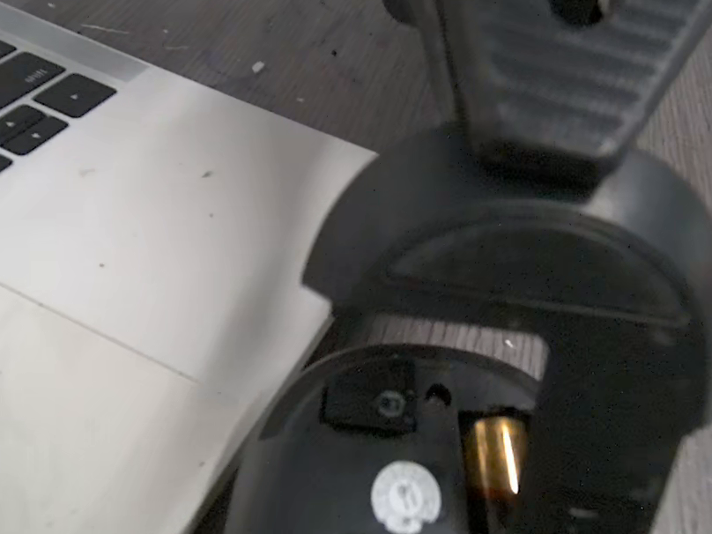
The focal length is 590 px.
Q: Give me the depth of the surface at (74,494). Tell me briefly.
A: Depth: 110 millimeters.
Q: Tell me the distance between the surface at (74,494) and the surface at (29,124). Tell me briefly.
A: It's about 110 millimeters.
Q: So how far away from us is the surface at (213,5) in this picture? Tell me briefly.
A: It's about 252 millimeters away.
